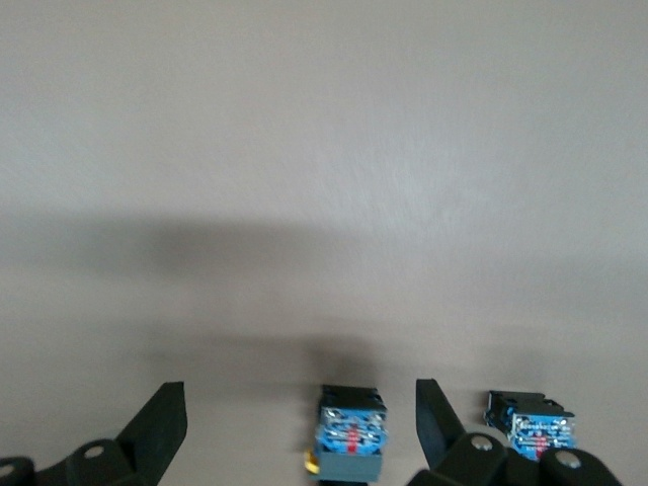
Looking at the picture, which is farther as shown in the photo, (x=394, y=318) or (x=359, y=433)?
(x=394, y=318)

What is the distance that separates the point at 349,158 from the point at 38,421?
0.22 meters

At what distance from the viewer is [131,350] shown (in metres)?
0.21

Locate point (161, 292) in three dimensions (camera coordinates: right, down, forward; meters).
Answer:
(-0.088, 0.025, 0.208)

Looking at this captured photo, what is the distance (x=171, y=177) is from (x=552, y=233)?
20.8cm

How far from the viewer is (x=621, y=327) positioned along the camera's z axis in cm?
22.1

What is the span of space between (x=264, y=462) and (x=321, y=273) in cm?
11.1

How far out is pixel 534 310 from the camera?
8.59 inches

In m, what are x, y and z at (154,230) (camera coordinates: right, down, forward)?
(-0.091, -0.008, 0.206)

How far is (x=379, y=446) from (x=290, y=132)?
0.540 feet

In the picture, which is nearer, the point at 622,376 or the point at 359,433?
the point at 359,433

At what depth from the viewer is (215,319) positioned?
0.690ft

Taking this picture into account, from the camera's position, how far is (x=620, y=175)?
8.46 inches

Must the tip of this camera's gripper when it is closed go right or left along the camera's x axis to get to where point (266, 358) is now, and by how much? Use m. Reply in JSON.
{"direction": "left", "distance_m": 0.022}

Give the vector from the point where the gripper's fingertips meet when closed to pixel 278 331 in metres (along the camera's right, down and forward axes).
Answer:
(-0.015, -0.013, 0.049)

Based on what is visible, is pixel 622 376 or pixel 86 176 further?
pixel 622 376

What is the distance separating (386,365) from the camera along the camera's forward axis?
0.711ft

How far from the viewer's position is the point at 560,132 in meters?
0.21

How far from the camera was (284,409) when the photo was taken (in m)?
0.22

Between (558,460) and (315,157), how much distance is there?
0.16 meters

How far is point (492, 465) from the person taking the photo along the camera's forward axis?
0.312 feet

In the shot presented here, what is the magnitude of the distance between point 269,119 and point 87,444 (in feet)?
0.52

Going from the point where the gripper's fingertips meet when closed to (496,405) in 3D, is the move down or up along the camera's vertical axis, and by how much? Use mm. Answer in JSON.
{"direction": "down", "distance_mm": 28}

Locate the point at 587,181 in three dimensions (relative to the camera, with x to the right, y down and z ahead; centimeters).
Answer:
(14.4, -3.5, 21.4)

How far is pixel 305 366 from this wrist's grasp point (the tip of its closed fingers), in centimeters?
5.1
